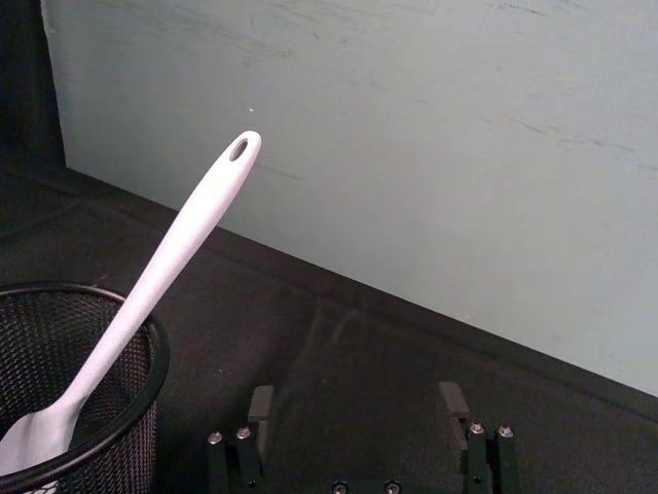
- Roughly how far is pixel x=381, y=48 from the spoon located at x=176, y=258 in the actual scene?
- 528 mm
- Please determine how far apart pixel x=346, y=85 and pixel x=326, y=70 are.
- 39 mm
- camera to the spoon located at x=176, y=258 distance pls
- 157 mm
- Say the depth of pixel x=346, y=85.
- 616 mm
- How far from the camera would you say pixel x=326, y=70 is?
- 615 mm
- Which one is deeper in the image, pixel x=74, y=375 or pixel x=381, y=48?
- pixel x=381, y=48
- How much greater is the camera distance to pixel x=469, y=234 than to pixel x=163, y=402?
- 404 mm
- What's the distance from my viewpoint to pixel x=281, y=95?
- 655 mm
